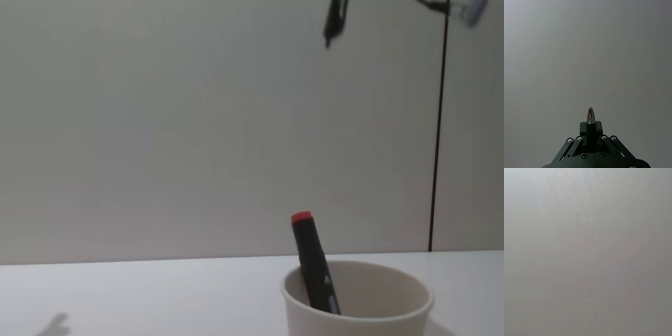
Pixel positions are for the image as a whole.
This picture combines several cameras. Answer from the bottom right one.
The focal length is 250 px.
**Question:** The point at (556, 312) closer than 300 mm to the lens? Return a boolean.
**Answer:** False

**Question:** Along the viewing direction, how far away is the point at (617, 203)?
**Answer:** 425 mm.

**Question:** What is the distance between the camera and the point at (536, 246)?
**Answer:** 415 mm.

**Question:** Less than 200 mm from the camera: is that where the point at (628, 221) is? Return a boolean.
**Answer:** False

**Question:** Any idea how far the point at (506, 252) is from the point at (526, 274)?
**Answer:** 51 mm.

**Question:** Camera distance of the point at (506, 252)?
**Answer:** 416 mm.

